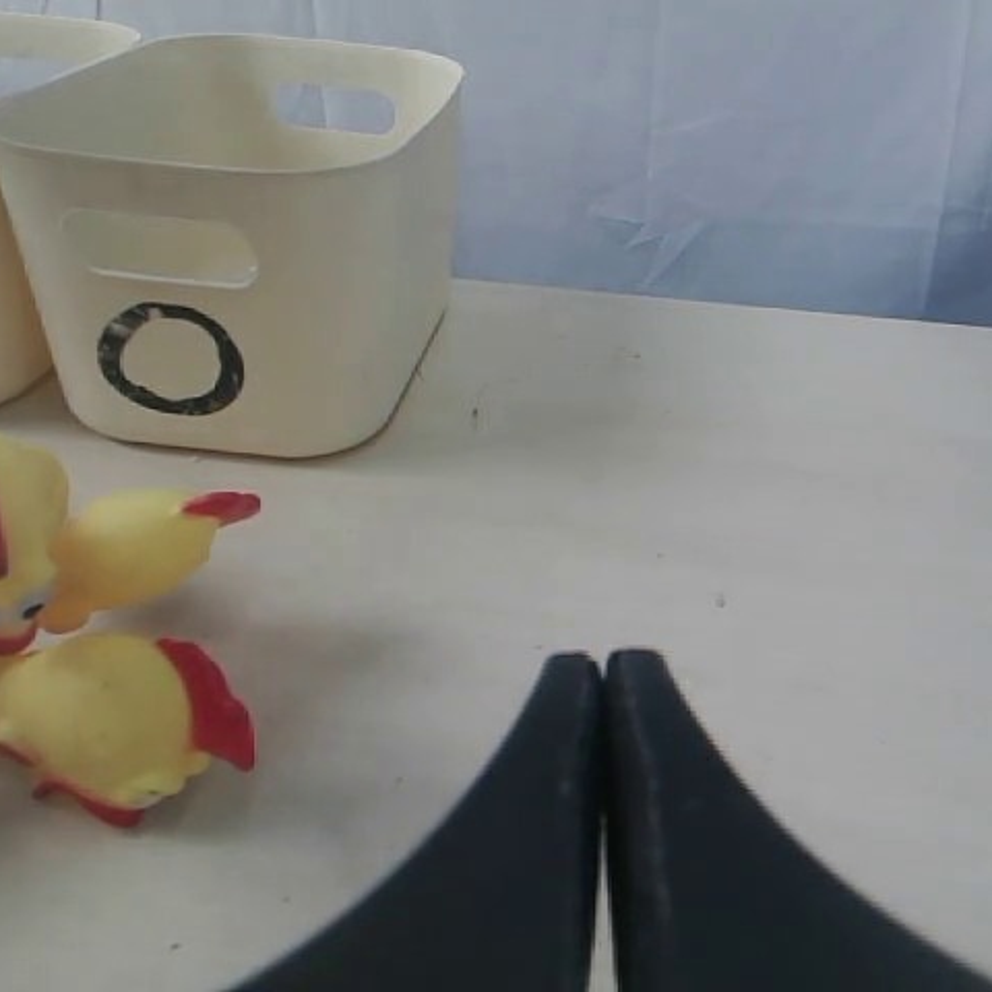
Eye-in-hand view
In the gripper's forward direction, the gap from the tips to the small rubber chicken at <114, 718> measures 15.0 cm.
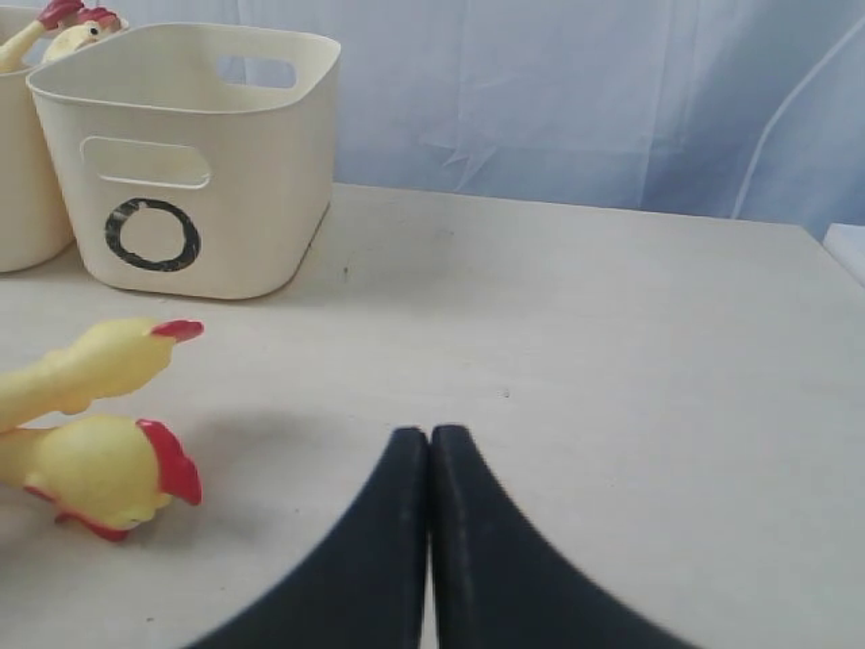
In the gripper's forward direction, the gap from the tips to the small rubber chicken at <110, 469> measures 15.1 cm.
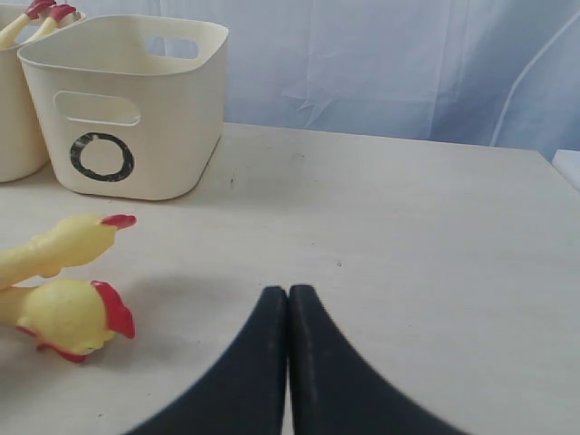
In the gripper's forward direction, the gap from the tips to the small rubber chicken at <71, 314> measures 15.0 cm.
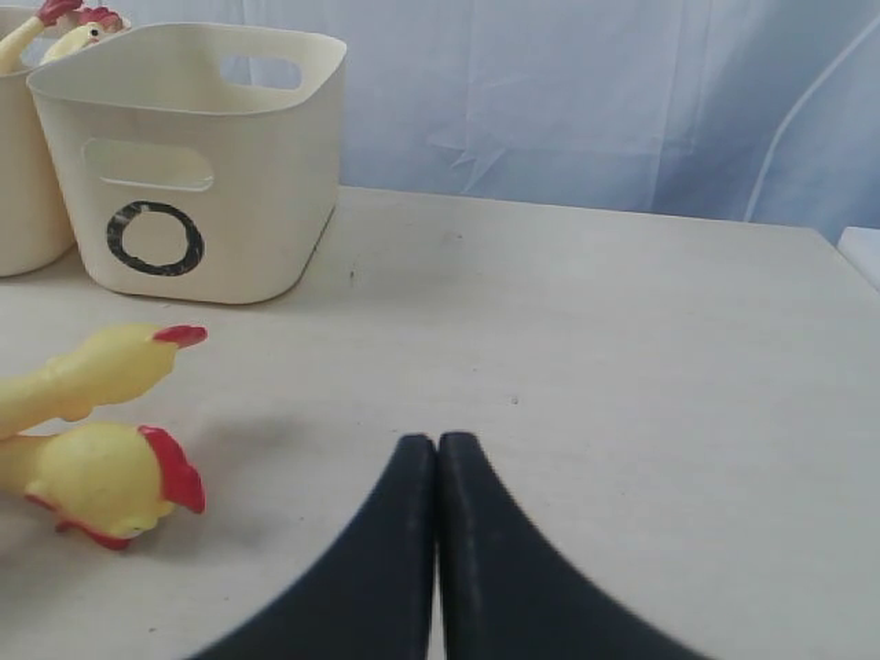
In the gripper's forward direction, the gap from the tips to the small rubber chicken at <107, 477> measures 15.0 cm.
